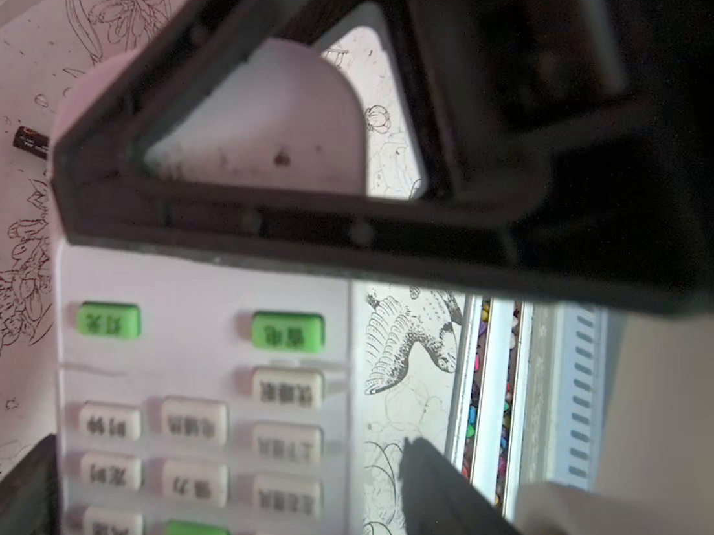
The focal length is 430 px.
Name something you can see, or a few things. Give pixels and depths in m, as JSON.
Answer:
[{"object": "white remote control", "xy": [203, 374], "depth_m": 0.074}, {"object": "batteries", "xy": [31, 140], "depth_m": 0.170}]

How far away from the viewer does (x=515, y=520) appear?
125 mm

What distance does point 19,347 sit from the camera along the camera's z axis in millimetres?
166

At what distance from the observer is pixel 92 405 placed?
0.236ft

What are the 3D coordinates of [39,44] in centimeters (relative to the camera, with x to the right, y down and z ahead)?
(-15.6, -10.4, 17.7)

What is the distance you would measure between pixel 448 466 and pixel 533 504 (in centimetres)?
3.8

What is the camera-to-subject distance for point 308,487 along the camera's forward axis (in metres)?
0.078

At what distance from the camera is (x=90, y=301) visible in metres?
0.069

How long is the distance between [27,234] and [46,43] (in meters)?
0.093

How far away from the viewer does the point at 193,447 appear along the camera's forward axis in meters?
0.075

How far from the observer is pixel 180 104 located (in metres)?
0.061

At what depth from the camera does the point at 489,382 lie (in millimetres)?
337

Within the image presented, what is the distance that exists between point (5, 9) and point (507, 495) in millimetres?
397

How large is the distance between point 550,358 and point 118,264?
1.150 ft

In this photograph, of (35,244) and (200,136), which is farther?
(35,244)

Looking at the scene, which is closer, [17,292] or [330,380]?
[330,380]

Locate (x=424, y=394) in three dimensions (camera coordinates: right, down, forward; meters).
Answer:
(0.037, 0.072, 0.303)

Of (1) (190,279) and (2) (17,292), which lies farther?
(2) (17,292)
